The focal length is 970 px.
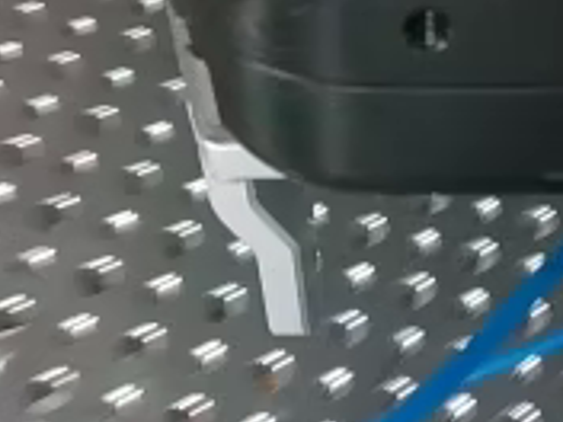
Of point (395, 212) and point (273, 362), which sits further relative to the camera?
point (395, 212)

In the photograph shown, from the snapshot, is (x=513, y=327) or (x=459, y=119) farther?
(x=513, y=327)

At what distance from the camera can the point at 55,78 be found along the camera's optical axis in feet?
0.845

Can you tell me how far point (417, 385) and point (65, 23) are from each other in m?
0.134

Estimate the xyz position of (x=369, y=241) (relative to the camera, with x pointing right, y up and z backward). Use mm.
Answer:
(21, -7, -236)

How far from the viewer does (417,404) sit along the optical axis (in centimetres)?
21.1

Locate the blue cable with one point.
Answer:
[420, 404]

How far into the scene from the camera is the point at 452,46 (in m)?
0.079

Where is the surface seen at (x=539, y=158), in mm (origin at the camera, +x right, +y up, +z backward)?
(24, 5, -88)

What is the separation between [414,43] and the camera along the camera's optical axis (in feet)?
0.261

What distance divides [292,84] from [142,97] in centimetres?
17.5

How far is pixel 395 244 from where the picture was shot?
236mm

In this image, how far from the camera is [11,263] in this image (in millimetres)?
225

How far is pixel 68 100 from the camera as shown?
0.253m

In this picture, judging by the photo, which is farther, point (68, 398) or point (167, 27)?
point (167, 27)

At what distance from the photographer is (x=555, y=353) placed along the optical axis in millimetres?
221

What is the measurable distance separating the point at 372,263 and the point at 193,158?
0.052 m

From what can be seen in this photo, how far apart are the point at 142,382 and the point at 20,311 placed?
0.102 feet
